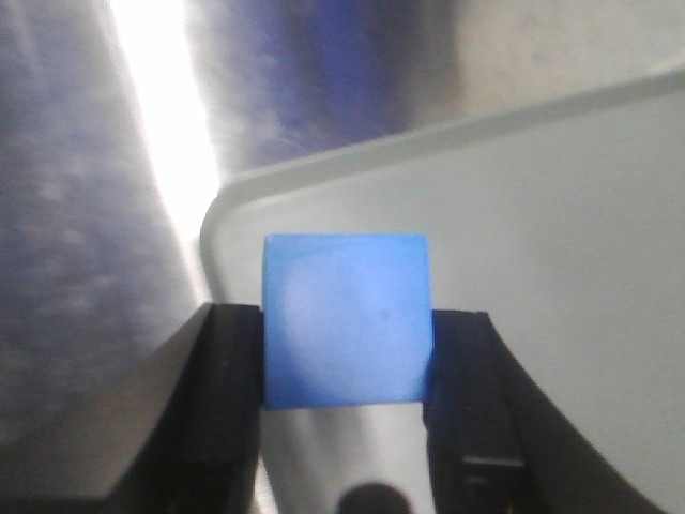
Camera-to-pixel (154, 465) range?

0.069 m

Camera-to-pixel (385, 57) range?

0.296 m

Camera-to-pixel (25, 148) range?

0.243 m

